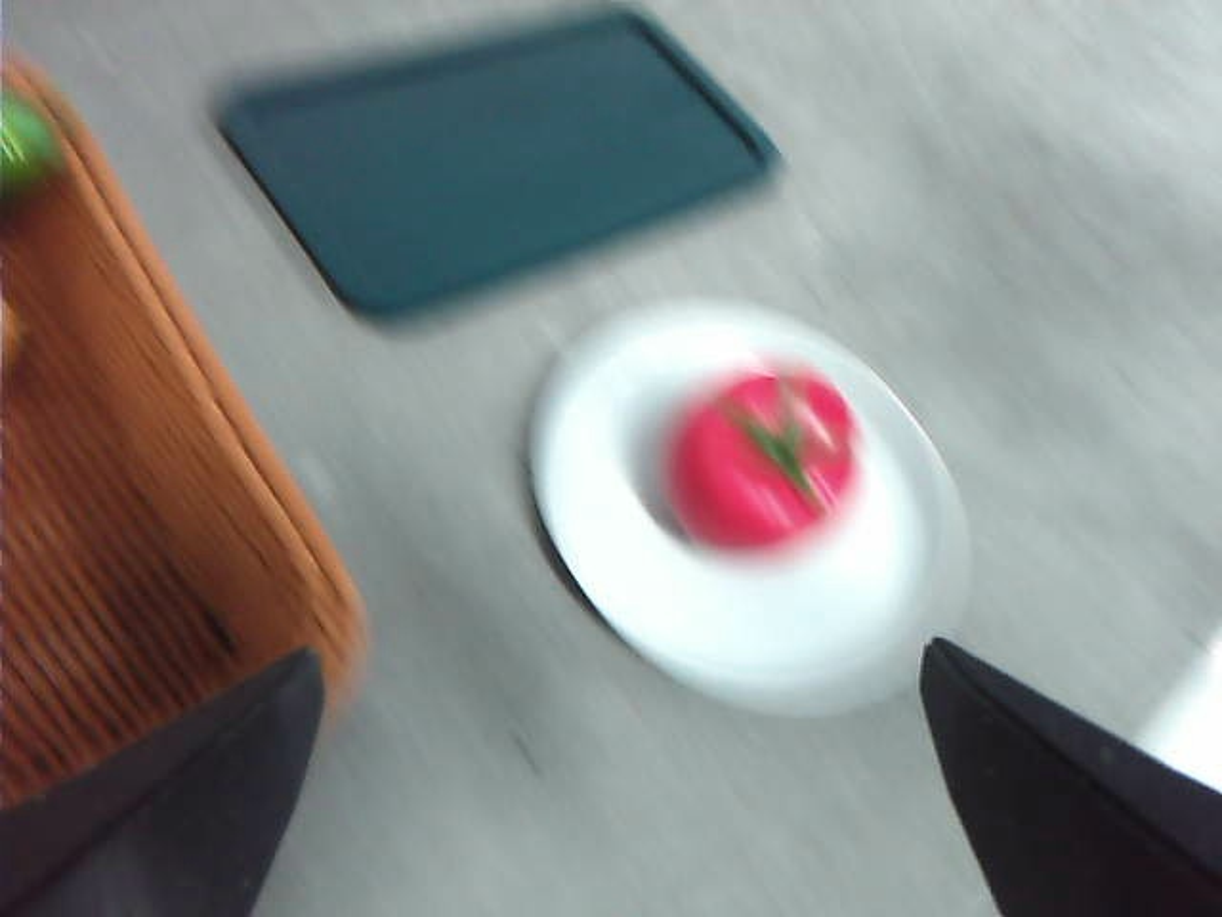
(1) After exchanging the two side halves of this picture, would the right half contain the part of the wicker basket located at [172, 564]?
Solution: Yes.
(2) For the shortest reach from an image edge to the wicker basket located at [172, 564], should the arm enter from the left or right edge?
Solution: Left.
